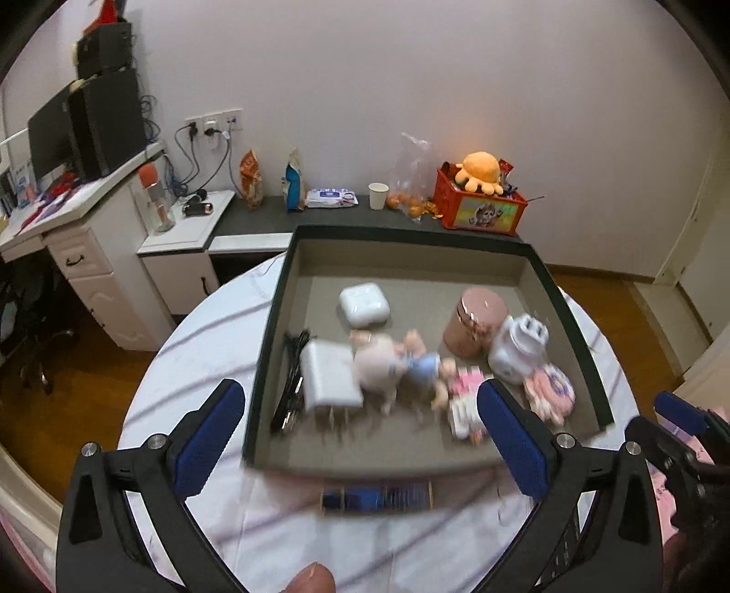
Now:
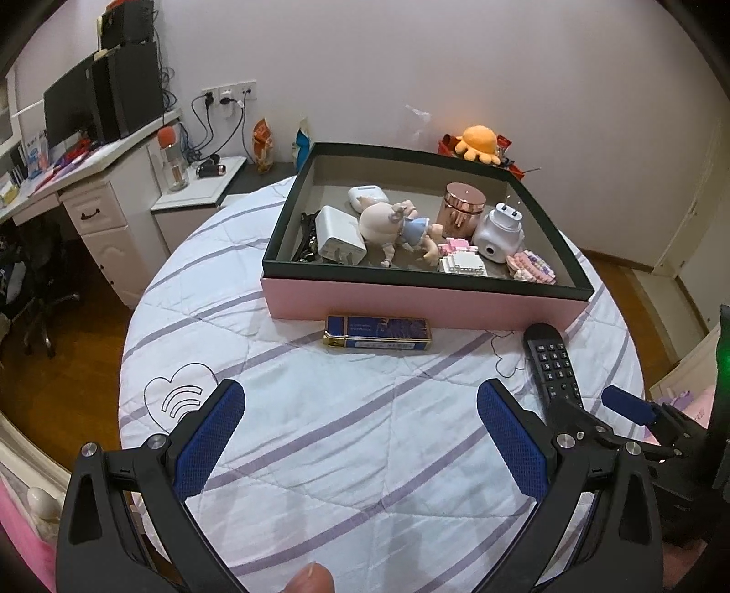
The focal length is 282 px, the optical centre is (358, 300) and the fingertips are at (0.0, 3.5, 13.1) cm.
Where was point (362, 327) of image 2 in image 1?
[360, 499]
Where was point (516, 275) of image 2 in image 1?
[533, 405]
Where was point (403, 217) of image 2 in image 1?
[407, 361]
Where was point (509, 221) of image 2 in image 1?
[533, 344]
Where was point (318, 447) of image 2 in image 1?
out of view
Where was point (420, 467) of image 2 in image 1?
out of view
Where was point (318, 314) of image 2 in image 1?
[313, 477]
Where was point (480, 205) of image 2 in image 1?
[500, 322]
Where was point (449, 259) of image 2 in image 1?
[460, 407]
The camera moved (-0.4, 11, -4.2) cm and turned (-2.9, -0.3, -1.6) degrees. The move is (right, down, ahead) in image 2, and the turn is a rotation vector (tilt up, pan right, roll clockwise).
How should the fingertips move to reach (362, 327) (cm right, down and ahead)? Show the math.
Match in image 1: (360, 499)
Lens distortion: too large to triangulate
Depth ≈ 20.7 cm
Right of the camera = (x − centre x) × depth ÷ focal length = (362 − 358) × 20.7 ÷ 282 = 0.3 cm
Down from the camera = (y − centre y) × depth ÷ focal length = (327 − 300) × 20.7 ÷ 282 = 2.0 cm
From the fingertips = (right, down, depth) − fingertips = (0.3, 2.0, 20.7) − (0.0, 3.5, 13.1) = (0.3, -1.5, 7.6) cm
Is that point where the fingertips would close? no
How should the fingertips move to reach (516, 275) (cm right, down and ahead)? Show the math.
Match in image 1: (533, 405)
Lens distortion: too large to triangulate
Depth ≈ 24.0 cm
Right of the camera ≈ 15.2 cm
Down from the camera ≈ -2.4 cm
From the fingertips = (right, down, depth) − fingertips = (15.2, -2.4, 24.0) − (0.0, 3.5, 13.1) = (15.2, -5.9, 10.9) cm
Is that point where the fingertips would close? no
